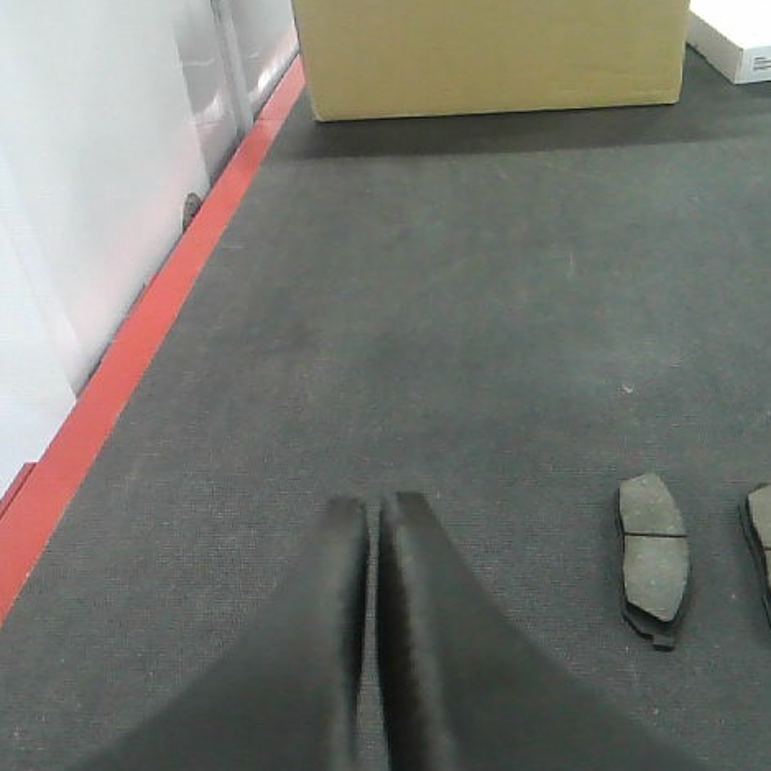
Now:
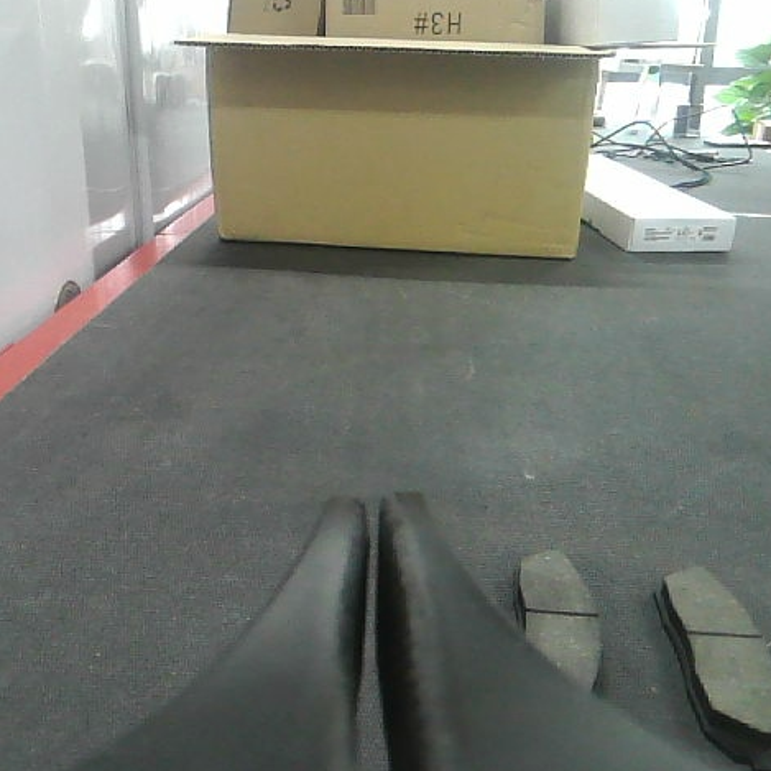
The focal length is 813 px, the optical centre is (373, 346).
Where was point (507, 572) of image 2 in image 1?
[609, 494]
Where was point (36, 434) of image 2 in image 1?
[200, 375]
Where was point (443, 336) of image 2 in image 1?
[543, 226]
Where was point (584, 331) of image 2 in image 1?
[685, 204]
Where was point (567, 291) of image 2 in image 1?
[669, 151]
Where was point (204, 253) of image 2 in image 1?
[304, 141]
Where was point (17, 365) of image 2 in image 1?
[166, 299]
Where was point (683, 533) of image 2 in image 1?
[769, 441]
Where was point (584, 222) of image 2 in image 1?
[689, 49]
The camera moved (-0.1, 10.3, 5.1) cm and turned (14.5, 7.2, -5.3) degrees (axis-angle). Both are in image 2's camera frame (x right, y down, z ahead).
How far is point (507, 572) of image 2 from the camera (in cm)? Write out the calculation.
In image 1: (609, 494)
Lens distortion: small
Corrected for the turn = (609, 494) rotated by (-14.5, -7.2, 5.3) degrees = (491, 733)
Shift in y = 733 - 572 = 161 px
Pixels from centre = 733 - 346 = 387 px
Depth = (focal length * move down - pixels from centre * move ahead) / shift = (813 * 10.3 - 387 * 5.1) / 161 = (8373.9 - 1973.7) / 161 = 6400.2 / 161 = 39.8 cm
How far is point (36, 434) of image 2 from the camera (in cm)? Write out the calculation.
In image 1: (200, 375)
Lens distortion: small
Corrected for the turn = (200, 375) rotated by (-14.5, -7.2, 5.3) degrees = (68, 570)
Shift in y = 570 - 434 = 136 px
Pixels from centre = 570 - 346 = 224 px
Depth = (focal length * move down - pixels from centre * move ahead) / shift = (813 * 10.3 - 224 * 5.1) / 136 = (8373.9 - 1142.4) / 136 = 7231.5 / 136 = 53.2 cm
